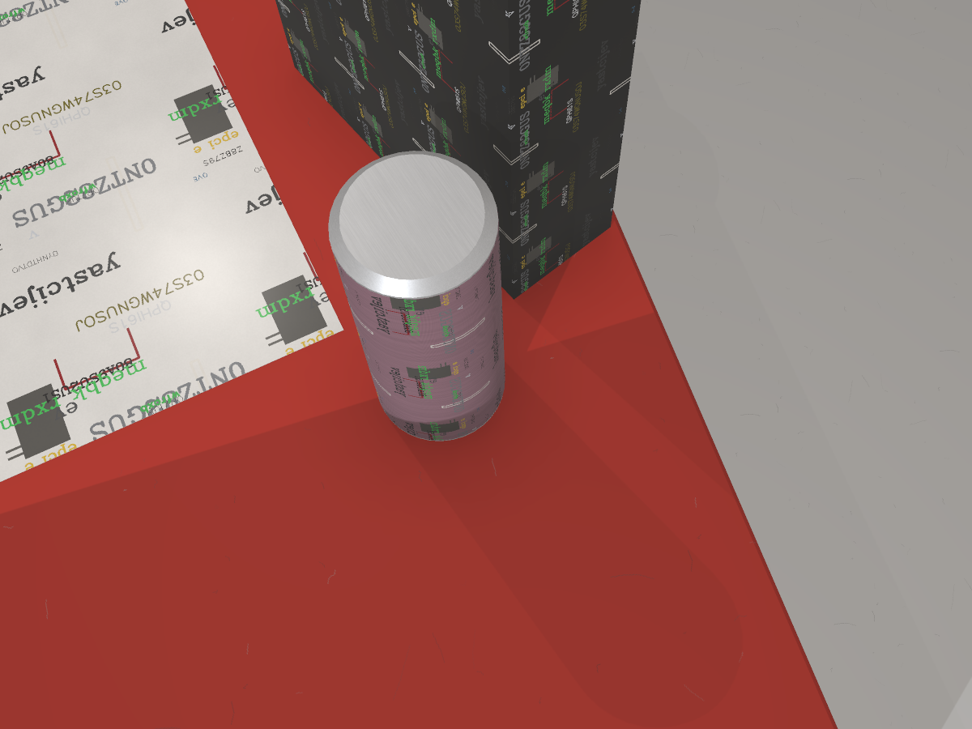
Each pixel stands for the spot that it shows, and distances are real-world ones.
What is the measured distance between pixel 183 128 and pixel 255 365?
0.13m

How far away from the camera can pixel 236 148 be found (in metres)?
0.52

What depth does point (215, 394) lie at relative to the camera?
1.546 feet

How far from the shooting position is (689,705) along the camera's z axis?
41.5cm

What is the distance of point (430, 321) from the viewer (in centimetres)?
35.6

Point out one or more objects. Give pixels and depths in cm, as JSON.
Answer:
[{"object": "can", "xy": [424, 289], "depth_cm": 34.0}]

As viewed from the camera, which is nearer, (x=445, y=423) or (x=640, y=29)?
(x=445, y=423)

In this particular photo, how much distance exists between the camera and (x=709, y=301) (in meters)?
1.44

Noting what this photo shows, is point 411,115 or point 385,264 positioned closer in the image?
point 385,264

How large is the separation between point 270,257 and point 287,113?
7.7cm

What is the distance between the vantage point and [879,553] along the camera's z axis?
1304 mm

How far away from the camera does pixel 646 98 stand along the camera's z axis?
157.3 centimetres

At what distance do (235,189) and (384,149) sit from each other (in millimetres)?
71

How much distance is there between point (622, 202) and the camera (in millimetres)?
1506

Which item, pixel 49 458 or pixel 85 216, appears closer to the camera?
pixel 49 458

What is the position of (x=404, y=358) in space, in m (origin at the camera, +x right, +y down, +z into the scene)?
(-0.028, -0.002, 0.383)

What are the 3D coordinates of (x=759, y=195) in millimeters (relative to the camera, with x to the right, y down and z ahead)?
(364, -225, 1503)
